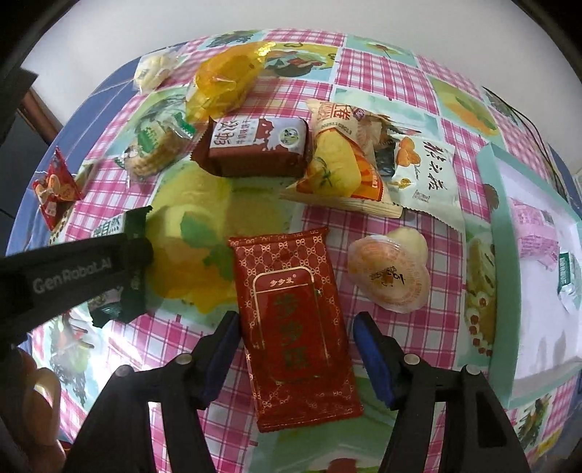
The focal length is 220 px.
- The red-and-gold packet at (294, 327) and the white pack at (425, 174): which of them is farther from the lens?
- the white pack
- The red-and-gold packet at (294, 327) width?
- 5.2 centimetres
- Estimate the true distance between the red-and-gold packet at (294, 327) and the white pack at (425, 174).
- 13.0 centimetres
